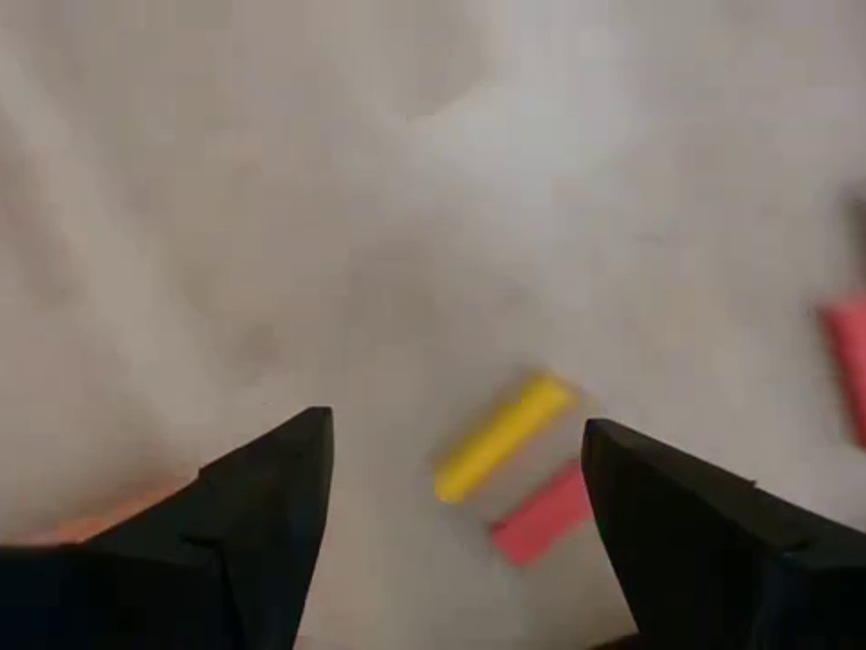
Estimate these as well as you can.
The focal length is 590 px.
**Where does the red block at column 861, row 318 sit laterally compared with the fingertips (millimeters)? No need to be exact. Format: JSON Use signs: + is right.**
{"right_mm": 192}

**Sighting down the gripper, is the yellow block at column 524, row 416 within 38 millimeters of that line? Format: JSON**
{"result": false}

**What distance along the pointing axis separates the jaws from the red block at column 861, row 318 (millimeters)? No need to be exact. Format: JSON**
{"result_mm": 150}

